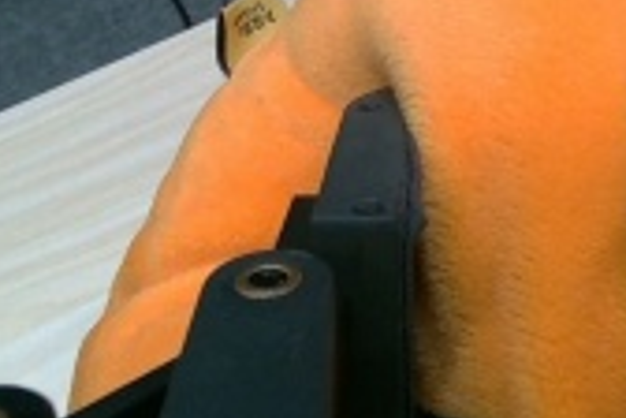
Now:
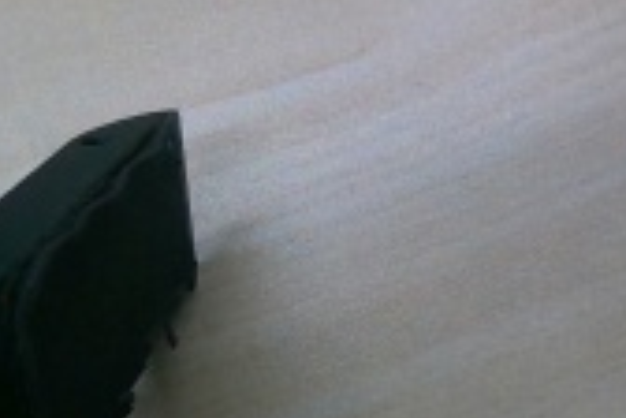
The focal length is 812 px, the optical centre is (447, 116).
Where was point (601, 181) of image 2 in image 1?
out of view
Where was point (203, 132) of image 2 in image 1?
out of view
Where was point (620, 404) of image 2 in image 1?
out of view
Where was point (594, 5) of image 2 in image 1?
out of view
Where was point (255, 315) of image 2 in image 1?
out of view
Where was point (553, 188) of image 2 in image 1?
out of view
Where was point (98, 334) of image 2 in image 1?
on the gripper
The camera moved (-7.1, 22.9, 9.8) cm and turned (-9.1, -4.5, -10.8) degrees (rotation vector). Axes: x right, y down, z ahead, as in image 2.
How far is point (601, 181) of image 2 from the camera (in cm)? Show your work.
In image 1: out of view, so can't triangulate
Depth ≈ 10.8 cm
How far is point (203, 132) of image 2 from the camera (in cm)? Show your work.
In image 1: out of view, so can't triangulate
Depth ≈ 11.2 cm
